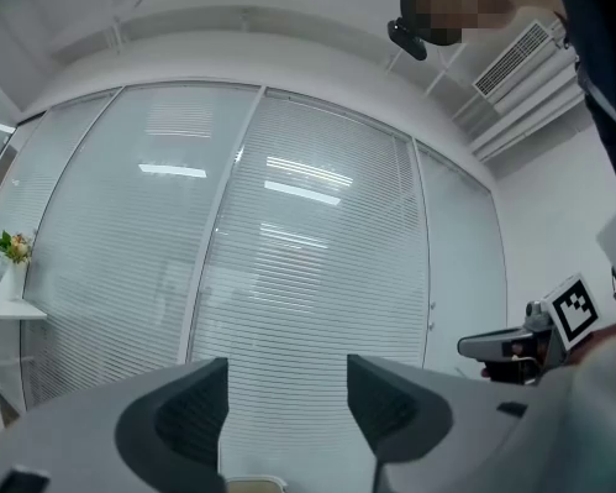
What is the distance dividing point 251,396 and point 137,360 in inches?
16.51

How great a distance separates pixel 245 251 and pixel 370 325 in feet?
1.852

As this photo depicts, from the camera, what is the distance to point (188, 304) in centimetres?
51.9

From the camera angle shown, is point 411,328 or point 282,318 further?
point 411,328

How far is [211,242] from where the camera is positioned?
60.1cm

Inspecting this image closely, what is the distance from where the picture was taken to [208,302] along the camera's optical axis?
547mm

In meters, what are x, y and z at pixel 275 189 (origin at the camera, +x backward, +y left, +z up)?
(-0.727, 0.124, 0.228)

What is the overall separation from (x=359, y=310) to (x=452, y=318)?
613 millimetres

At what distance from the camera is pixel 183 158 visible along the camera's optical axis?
648 millimetres

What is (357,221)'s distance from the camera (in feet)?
2.611

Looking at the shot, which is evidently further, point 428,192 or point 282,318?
point 428,192

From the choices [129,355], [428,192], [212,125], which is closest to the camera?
[129,355]

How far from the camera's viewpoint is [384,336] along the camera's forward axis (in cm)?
69.6

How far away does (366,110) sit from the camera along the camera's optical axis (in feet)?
3.400

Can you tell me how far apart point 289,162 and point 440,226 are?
0.877 m

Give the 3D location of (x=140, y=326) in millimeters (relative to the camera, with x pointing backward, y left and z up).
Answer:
(-444, 561, -257)

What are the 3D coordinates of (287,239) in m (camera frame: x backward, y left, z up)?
(-0.685, 0.077, 0.028)

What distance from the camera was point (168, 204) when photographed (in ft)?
1.920

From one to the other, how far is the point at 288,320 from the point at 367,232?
488 mm

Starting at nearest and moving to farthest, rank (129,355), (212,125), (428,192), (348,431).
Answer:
(129,355) → (348,431) → (212,125) → (428,192)

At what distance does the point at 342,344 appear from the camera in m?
0.639

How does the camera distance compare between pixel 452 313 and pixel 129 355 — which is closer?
pixel 129 355

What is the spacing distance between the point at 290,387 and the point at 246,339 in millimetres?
241
